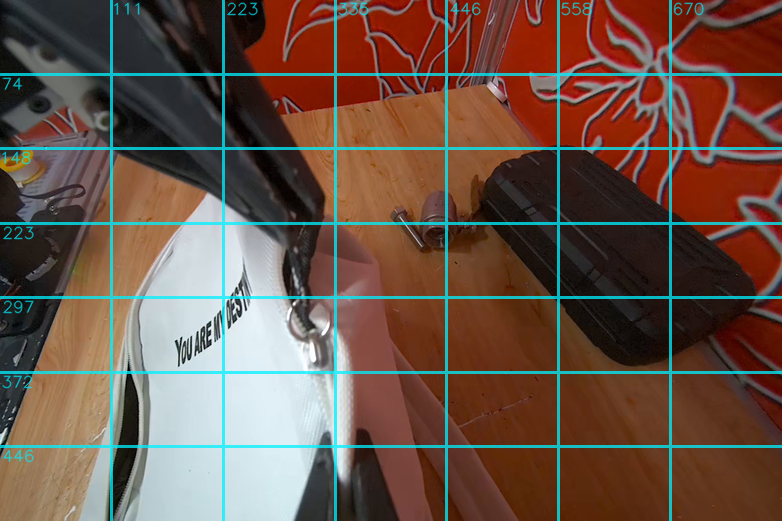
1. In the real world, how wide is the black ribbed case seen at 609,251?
roughly 15.0cm
